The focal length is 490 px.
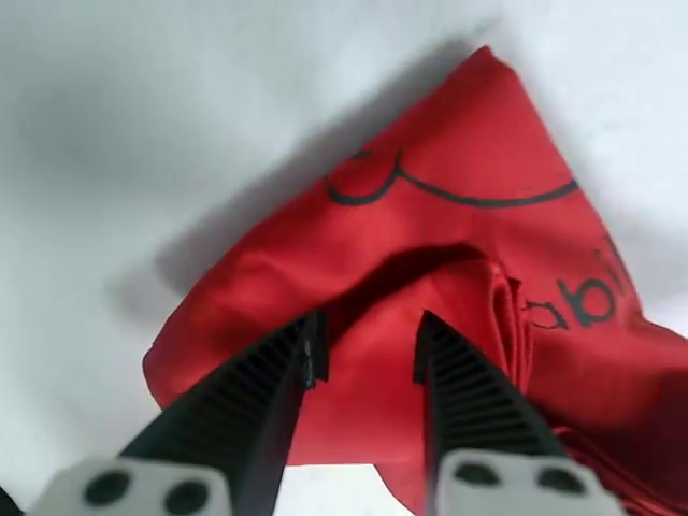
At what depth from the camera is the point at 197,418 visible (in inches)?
3.56

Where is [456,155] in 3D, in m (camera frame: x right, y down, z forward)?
(0.034, -0.027, 0.139)

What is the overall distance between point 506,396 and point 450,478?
0.029 meters

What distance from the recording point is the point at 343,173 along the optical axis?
142 millimetres

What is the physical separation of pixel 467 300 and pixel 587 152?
59 millimetres

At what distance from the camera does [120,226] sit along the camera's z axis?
0.169 metres

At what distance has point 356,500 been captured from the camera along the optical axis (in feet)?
0.753

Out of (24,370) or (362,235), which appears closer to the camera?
(362,235)

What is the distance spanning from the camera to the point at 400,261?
5.77 inches

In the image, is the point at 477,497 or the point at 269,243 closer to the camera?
the point at 477,497

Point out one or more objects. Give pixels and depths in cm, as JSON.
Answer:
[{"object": "red shirt", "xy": [453, 215], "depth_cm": 14.3}]

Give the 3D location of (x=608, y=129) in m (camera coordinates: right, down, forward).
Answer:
(0.081, -0.037, 0.147)

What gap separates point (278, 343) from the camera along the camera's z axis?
0.392 feet

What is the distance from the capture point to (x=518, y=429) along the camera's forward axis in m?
0.088

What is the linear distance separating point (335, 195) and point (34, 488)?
0.220m

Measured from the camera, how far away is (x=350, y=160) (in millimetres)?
145

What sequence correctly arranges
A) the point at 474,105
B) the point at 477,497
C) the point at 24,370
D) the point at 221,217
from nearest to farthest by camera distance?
the point at 477,497 → the point at 474,105 → the point at 221,217 → the point at 24,370

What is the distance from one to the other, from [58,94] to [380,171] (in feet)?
0.329
